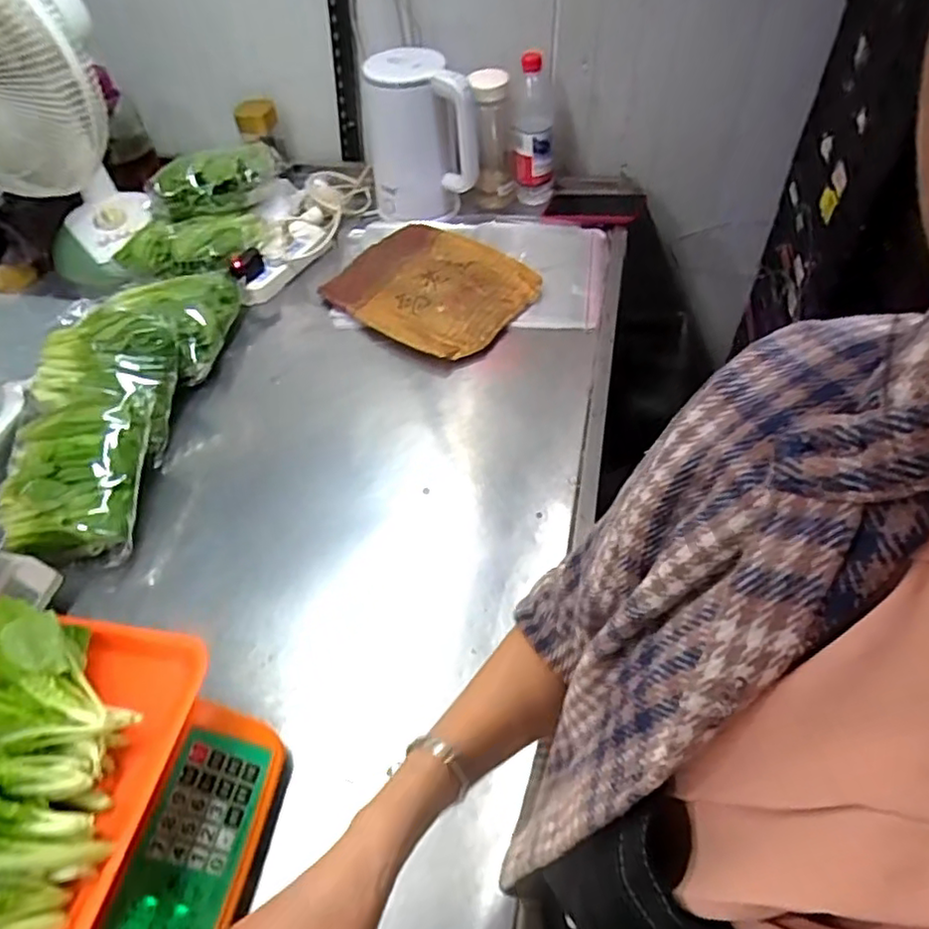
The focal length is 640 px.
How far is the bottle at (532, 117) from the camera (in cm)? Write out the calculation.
Edge pixels: (531, 49), (531, 205)
True span: about 25.6 cm
Apparent span = 205 - 49 = 156 px
Distance = focal length * true span / apparent span = 640 * 25.6 / 156 = 105.0 cm
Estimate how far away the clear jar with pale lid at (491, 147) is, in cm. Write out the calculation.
Edge pixels: (487, 67), (494, 209)
True span: about 23.1 cm
Apparent span = sqrt((494 - 487)^2 + (209 - 67)^2) = 142 px
Distance = focal length * true span / apparent span = 640 * 23.1 / 142 = 104.1 cm
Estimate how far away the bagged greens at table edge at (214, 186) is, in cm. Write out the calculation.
Edge pixels: (149, 196), (279, 170)
True span: about 21.4 cm
Apparent span = sqrt((279 - 149)^2 + (196 - 170)^2) = 133 px
Distance = focal length * true span / apparent span = 640 * 21.4 / 133 = 103.0 cm
